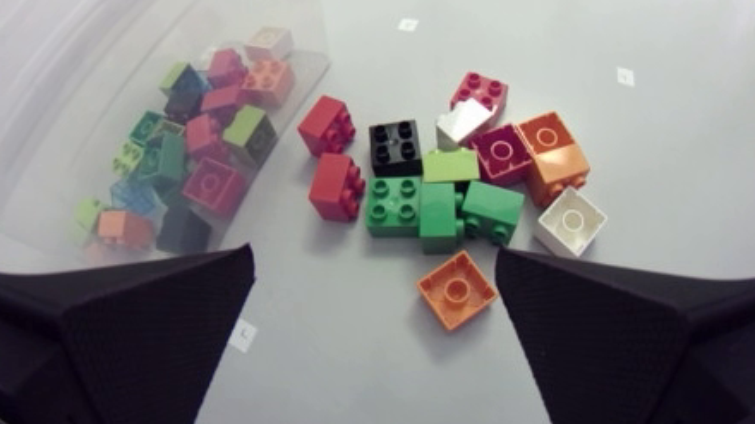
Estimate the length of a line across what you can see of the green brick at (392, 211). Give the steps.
True span ≈ 3.4 cm
Endpoints: (392, 179), (392, 236)
Span in pixels = 236 - 179 = 57 px
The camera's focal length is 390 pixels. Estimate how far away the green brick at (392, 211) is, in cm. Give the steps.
Distance = focal length * true span / span in pixels = 390 * 3.4 / 57 = 23.3 cm
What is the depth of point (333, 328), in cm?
21.1
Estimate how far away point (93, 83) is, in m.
0.124
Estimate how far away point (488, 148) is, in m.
0.241
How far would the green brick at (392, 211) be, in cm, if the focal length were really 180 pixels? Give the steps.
Distance = focal length * true span / span in pixels = 180 * 3.4 / 57 = 10.7 cm
